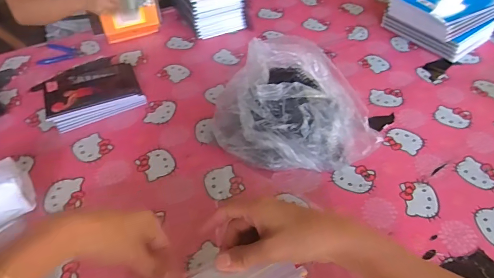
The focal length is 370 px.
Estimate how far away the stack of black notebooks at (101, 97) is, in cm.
90.2
